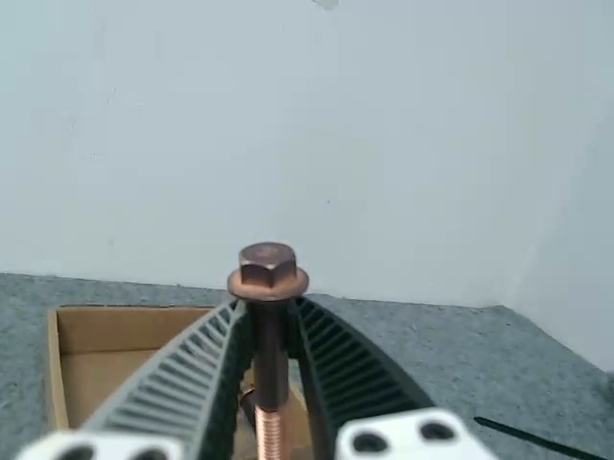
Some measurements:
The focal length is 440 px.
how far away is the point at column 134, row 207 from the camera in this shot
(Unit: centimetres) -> I'd estimate 55.2 cm.
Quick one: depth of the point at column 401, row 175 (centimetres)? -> It's about 65.5 cm away.
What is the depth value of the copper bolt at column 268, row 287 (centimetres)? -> Roughly 11.3 cm from the viewpoint.
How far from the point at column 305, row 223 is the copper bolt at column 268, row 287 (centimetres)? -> I'd say 51.7 cm.
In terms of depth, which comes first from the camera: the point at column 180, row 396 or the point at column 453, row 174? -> The point at column 180, row 396.
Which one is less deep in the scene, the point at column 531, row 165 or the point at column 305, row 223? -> It looks like the point at column 305, row 223 is nearer.
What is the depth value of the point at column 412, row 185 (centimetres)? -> 67.1 cm from the camera.
